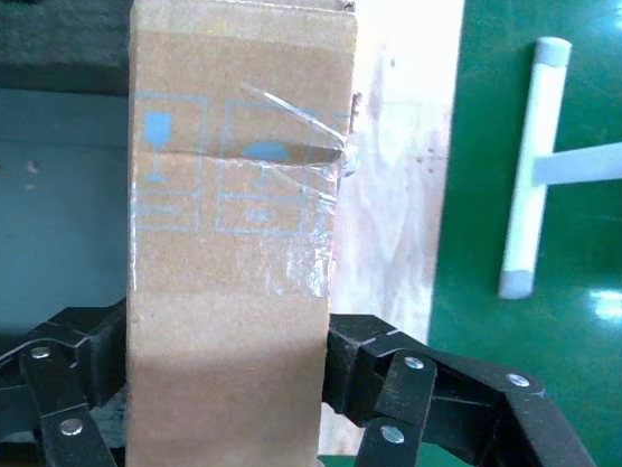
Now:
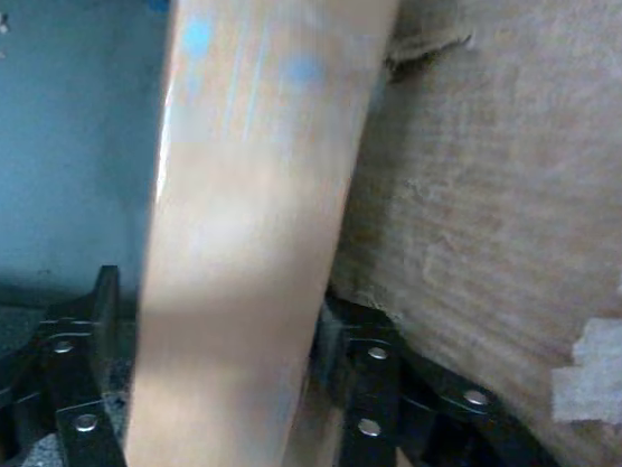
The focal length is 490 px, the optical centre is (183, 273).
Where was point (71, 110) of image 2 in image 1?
[79, 217]
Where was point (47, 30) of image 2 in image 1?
[63, 169]
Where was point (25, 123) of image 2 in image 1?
[50, 227]
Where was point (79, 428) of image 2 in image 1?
on the gripper
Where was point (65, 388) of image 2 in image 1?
on the gripper
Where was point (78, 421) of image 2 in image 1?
on the gripper
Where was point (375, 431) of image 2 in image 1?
on the gripper
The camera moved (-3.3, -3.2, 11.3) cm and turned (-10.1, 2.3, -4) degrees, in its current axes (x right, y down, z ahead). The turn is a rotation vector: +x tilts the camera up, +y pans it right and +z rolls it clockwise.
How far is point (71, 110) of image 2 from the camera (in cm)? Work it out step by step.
Same point in image 1: (79, 217)
Lens distortion: small
Without the rotation = (79, 217) rotated by (10.1, -2.3, 4) degrees = (61, 117)
Disparity in x = 61 - 71 = -10 px
Pixels from centre = 61 - 183 = -122 px
Depth = (focal length · move right - pixels from centre · move ahead) / disparity = (490 · (-3.3) - (-122) · 11.3) / (-10) = (-1617 - (-1378.6)) / (-10) = -238.4 / (-10) = 23.8 cm
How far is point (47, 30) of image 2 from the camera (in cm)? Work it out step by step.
Same point in image 1: (63, 169)
Lens distortion: small
Without the rotation = (63, 169) rotated by (10.1, -2.3, 4) degrees = (46, 63)
Disparity in y = 63 - 30 = 33 px
Pixels from centre = 63 - 273 = -210 px
Depth = (focal length · move down - pixels from centre · move ahead) / disparity = (490 · (-3.2) - (-210) · 11.3) / 33 = (-1568 - (-2373)) / 33 = 805 / 33 = 24.4 cm
